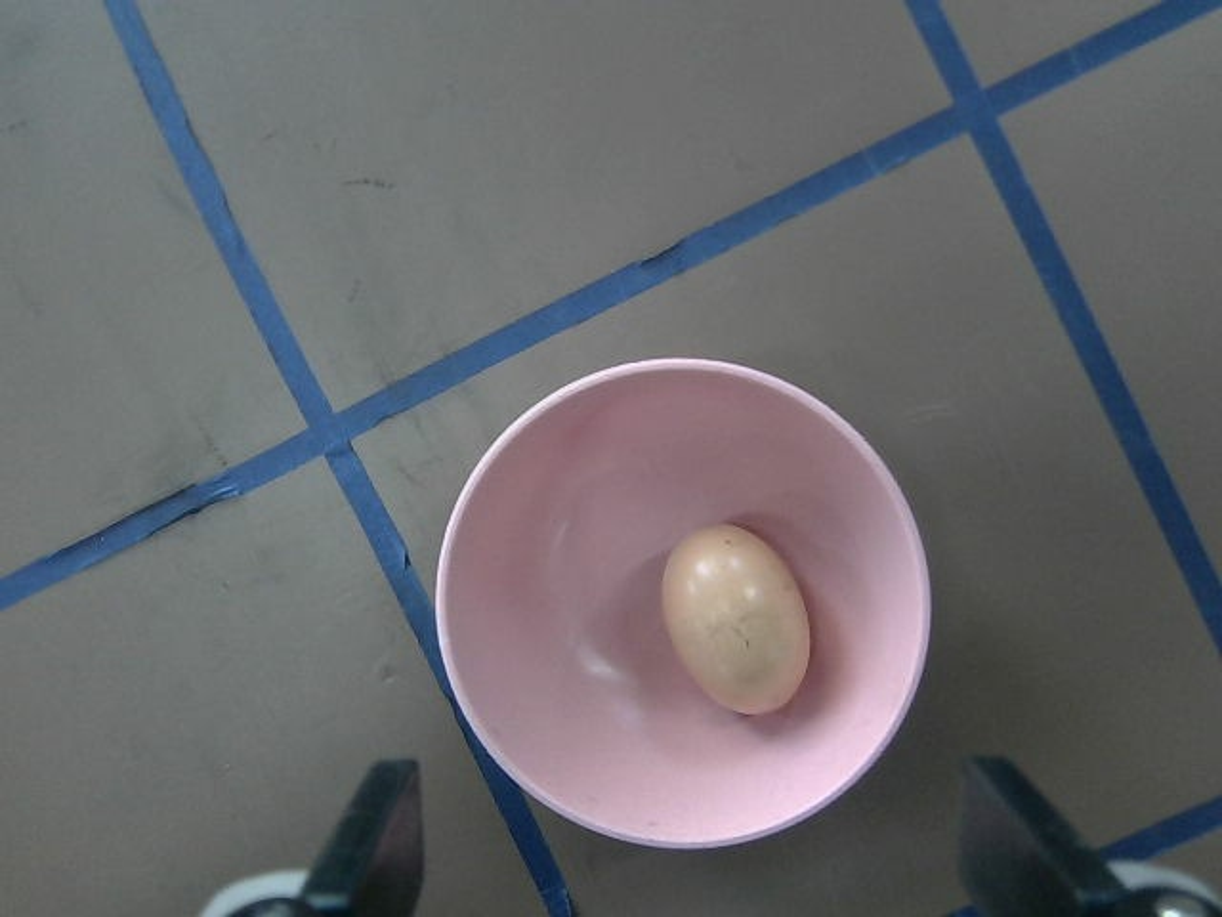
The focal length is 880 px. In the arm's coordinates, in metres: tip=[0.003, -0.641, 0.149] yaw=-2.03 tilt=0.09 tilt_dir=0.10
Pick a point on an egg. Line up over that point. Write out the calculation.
Egg: pixel (736, 616)
Spot straight below the gripper: (675, 644)
Gap right in the image: about 0.018 m
Gap up in the image: about 0.009 m
Image right, in the arm's axes = (cos(yaw), sin(yaw)) = (cos(-2.03), sin(-2.03)) = (-0.443, -0.896)
Image up, in the arm's axes = (-sin(yaw), cos(yaw)) = (0.896, -0.443)
Move = gap right * image right + gap up * image up = 0.018 * (-0.443, -0.896) + 0.009 * (0.896, -0.443) = (0.000, -0.020) m
Goal = tip + move = (0.003, -0.641) + (0.000, -0.020) = (0.003, -0.661) m
Distance to move = sqrt(0.000^2 + (-0.020)^2) = 0.02000 m
Lined up to begin with (within 0.02 m)? 0.02000 >= 0.02, so no
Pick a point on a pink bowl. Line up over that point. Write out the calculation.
Pink bowl: pixel (652, 449)
Spot straight below the gripper: (675, 644)
Gap right in the image: about -0.006 m
Gap up in the image: about 0.057 m
Image right, in the arm's axes = (cos(yaw), sin(yaw)) = (cos(-2.03), sin(-2.03)) = (-0.443, -0.896)
Image up, in the arm's axes = (-sin(yaw), cos(yaw)) = (0.896, -0.443)
Move = gap right * image right + gap up * image up = -0.006 * (-0.443, -0.896) + 0.057 * (0.896, -0.443) = (0.054, -0.020) m
Goal = tip + move = (0.003, -0.641) + (0.054, -0.020) = (0.057, -0.661) m
Distance to move = sqrt(0.054^2 + (-0.020)^2) = 0.058 m
Lined up to begin with (within 0.02 m)? 0.058 >= 0.02, so no
